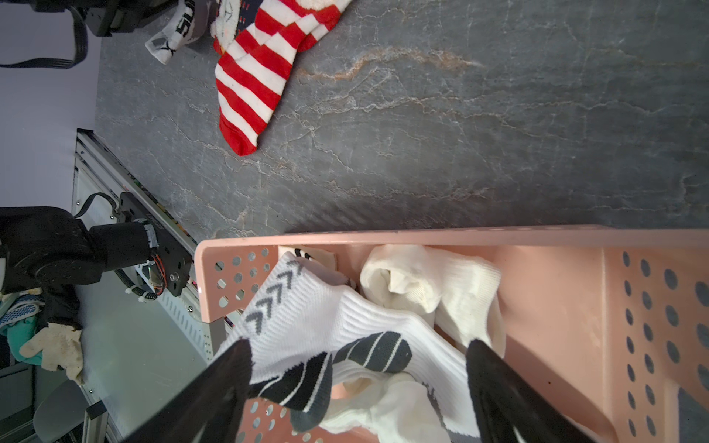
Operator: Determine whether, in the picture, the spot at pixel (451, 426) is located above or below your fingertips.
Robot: below
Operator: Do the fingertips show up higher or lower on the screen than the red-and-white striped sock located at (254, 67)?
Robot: lower
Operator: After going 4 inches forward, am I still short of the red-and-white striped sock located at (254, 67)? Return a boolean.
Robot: true
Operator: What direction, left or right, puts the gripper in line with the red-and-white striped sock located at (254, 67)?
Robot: left
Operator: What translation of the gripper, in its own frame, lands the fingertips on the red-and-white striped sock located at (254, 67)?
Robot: 3.9 inches left, 3.9 inches up and 8.1 inches forward
